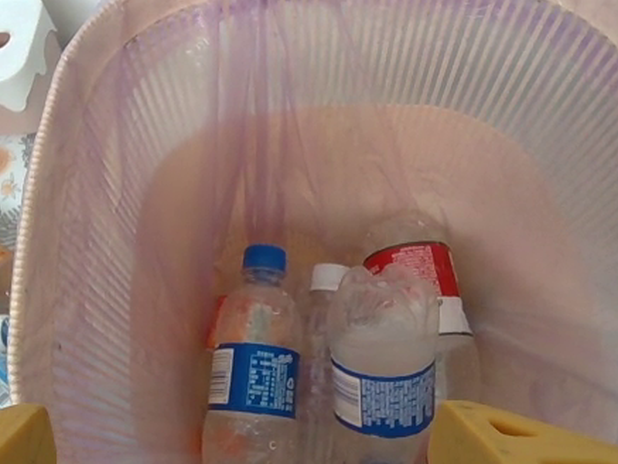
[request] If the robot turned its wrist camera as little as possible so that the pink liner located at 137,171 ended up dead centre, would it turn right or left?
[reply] left
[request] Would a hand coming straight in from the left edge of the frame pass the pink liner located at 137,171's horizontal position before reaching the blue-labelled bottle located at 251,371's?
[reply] yes
